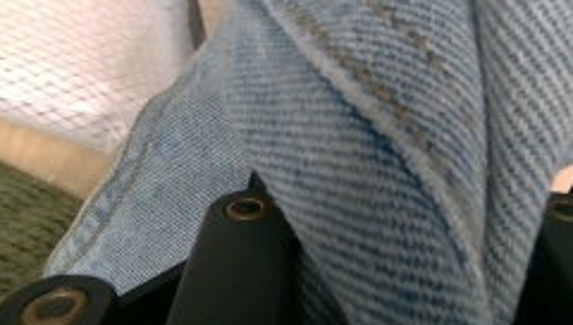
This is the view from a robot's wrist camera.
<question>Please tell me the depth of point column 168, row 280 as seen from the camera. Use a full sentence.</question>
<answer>Relative to the camera, point column 168, row 280 sits at a depth of 81 mm.</answer>
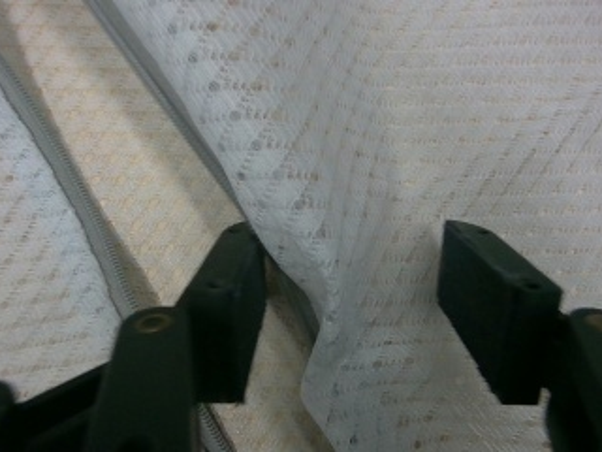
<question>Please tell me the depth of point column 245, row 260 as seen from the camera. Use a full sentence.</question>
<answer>Relative to the camera, point column 245, row 260 sits at a depth of 79 mm.</answer>
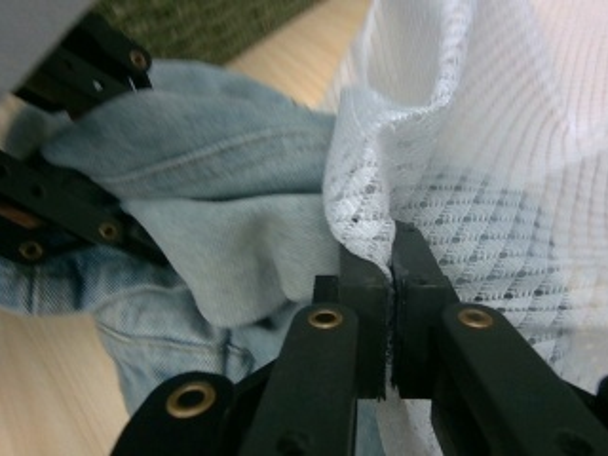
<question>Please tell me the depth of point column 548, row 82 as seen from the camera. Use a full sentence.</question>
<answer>Relative to the camera, point column 548, row 82 sits at a depth of 238 mm.</answer>
